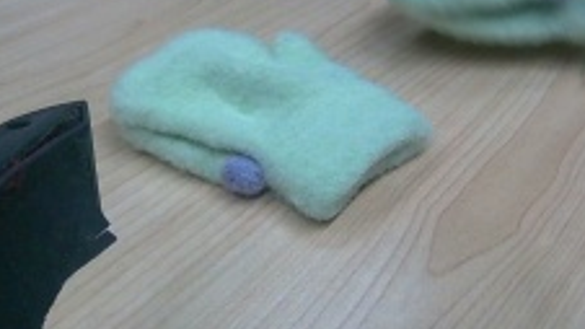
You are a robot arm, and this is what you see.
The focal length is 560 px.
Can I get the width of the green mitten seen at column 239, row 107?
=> 10.8 cm
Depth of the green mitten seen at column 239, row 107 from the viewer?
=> 21.0 cm
